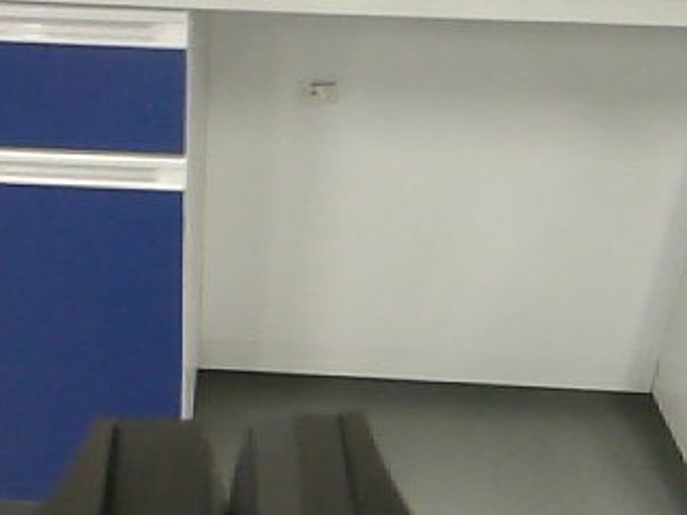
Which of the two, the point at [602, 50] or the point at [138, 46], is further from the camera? The point at [602, 50].
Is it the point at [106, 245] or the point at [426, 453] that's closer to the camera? The point at [106, 245].
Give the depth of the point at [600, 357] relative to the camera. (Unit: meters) 1.56 meters.
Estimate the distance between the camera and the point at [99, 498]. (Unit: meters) 0.10 meters.
